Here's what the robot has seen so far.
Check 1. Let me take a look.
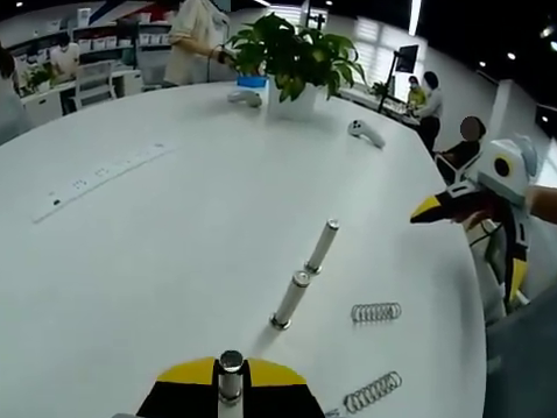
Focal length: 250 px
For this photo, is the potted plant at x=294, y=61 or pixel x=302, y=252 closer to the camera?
Pixel x=302, y=252
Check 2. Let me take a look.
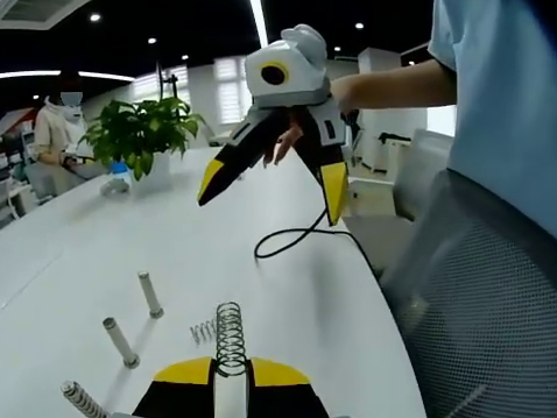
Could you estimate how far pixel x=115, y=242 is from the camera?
About 0.397 m
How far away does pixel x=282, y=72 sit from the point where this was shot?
About 0.205 m
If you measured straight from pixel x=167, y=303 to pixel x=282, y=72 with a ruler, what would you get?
About 0.279 m
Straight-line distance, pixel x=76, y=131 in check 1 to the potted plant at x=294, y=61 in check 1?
About 0.598 m
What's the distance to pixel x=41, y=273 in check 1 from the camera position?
About 0.149 m
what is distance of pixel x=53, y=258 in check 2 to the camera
About 0.331 m
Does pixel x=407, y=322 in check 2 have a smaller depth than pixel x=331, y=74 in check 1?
Yes
